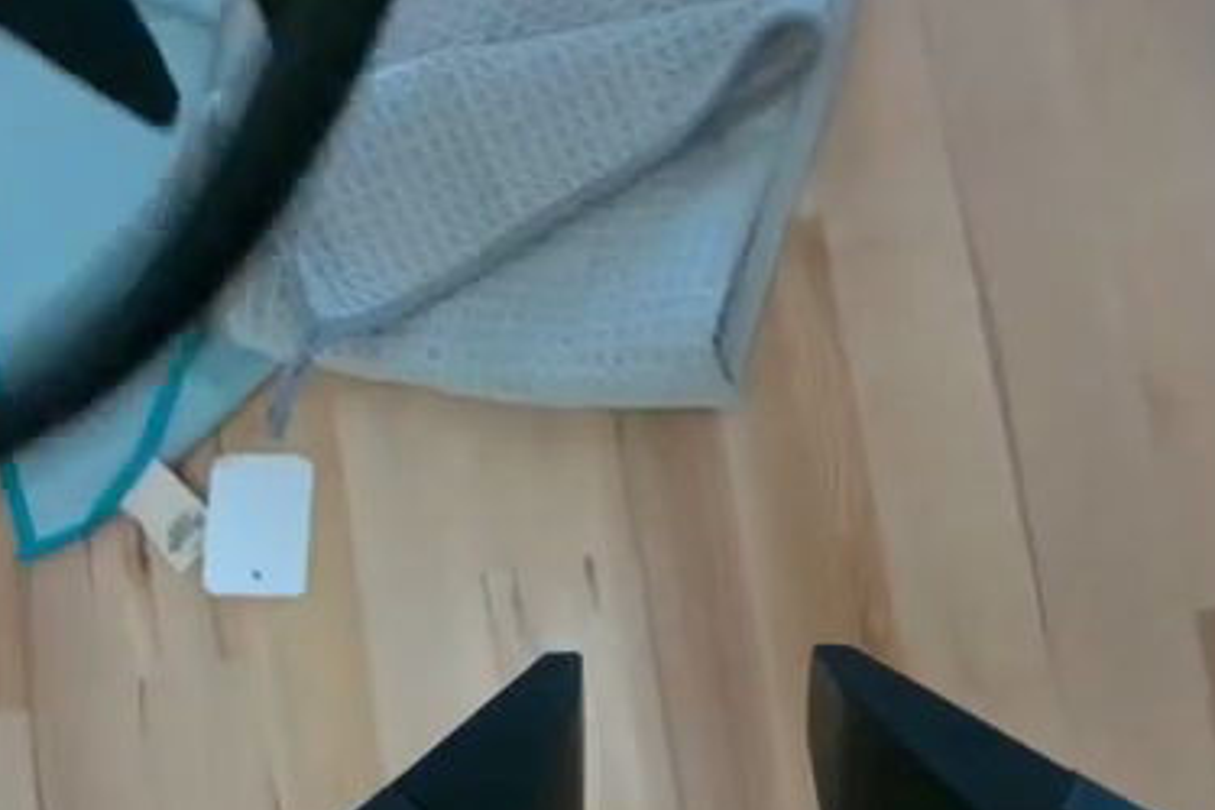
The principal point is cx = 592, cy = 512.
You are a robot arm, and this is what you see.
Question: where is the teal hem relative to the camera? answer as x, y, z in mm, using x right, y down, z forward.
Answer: (-204, 12, 381)

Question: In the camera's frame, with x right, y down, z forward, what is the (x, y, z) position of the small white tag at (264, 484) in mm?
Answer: (-116, -10, 369)

